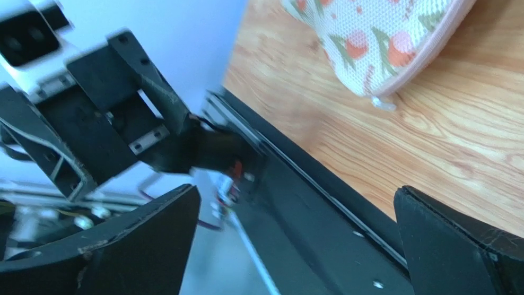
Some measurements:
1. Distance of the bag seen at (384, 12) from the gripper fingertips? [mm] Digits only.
159
